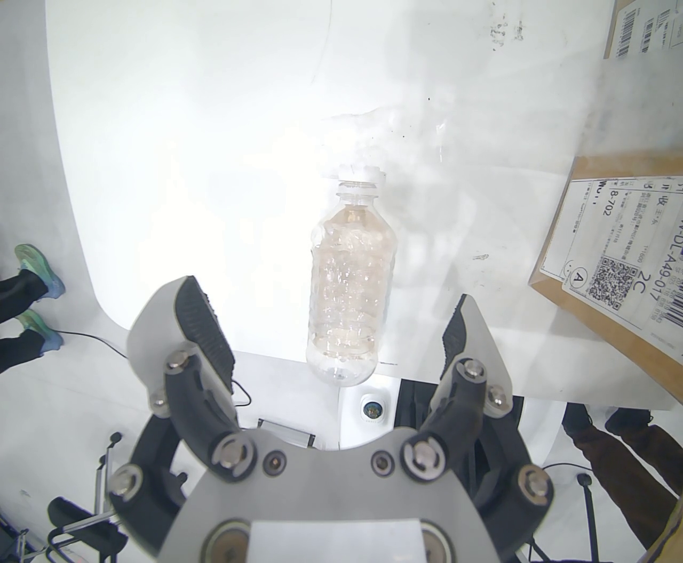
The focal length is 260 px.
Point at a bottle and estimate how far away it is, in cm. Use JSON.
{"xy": [354, 243], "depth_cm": 18.1}
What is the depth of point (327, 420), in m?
1.182
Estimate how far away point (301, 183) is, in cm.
22.5
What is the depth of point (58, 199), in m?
0.970
